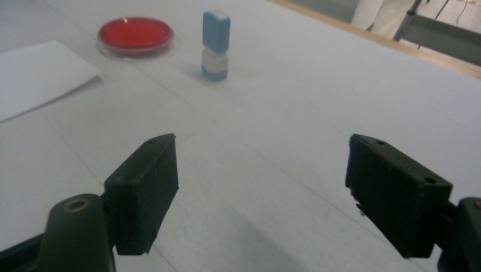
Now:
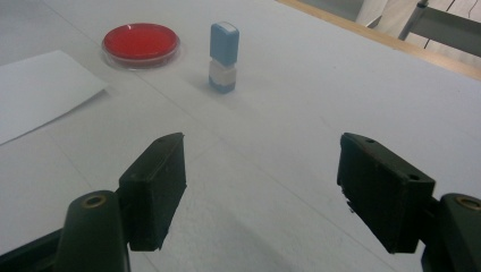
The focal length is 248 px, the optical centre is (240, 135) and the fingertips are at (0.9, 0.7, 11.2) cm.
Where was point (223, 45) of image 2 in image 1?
[214, 32]
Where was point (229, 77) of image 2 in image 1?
[221, 65]
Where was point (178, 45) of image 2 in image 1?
[172, 37]
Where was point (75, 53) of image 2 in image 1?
[70, 44]
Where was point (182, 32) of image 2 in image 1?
[176, 27]
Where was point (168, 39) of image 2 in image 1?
[162, 31]
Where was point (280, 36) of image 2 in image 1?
[273, 32]
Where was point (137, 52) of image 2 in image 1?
[131, 43]
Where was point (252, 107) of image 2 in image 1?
[244, 94]
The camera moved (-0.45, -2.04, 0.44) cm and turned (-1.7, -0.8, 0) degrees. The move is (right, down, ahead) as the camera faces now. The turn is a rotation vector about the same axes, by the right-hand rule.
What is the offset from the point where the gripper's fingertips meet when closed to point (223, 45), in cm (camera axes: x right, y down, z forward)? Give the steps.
Match in image 1: (214, 32)
Lens distortion: small
With the camera's turn undone = (214, 32) rotated by (1.7, 0.8, 0) degrees = (217, 23)
Disparity in y = 23 - 45 = -22 px
Pixels from centre = 23 - 135 = -112 px
Depth = (focal length · move down - pixels from centre · move ahead) / disparity = (248 · (-2.04) - (-112) · 0.44) / (-22) = (-505.92 - (-49.28)) / (-22) = -456.64 / (-22) = 20.8 cm
Right of the camera = (x - centre x) · depth / focal length = (223 - 240) · 20.8 / 248 = -1.4 cm
Down from the camera = (y - centre y) · depth / focal length = (45 - 135) · 20.8 / 248 = -7.5 cm
Offset = (right, down, depth) - fingertips = (-1.4, -7.5, 20.8) - (0.9, 0.7, 11.2) = (-2.3, -8.2, 9.6) cm
Would the fingertips close on that exact spot? no
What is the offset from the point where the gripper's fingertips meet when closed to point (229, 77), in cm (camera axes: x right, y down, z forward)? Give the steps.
Match in image 1: (221, 65)
Lens distortion: small
With the camera's turn undone = (221, 65) rotated by (1.7, 0.8, 0) degrees = (224, 57)
Disparity in y = 57 - 77 = -20 px
Pixels from centre = 57 - 135 = -78 px
Depth = (focal length · move down - pixels from centre · move ahead) / disparity = (248 · (-2.04) - (-78) · 0.44) / (-20) = (-505.92 - (-34.32)) / (-20) = -471.6 / (-20) = 23.6 cm
Right of the camera = (x - centre x) · depth / focal length = (229 - 240) · 23.6 / 248 = -1.0 cm
Down from the camera = (y - centre y) · depth / focal length = (77 - 135) · 23.6 / 248 = -5.5 cm
Offset = (right, down, depth) - fingertips = (-1.0, -5.5, 23.6) - (0.9, 0.7, 11.2) = (-1.9, -6.2, 12.4) cm
Would the fingertips close on that exact spot? no
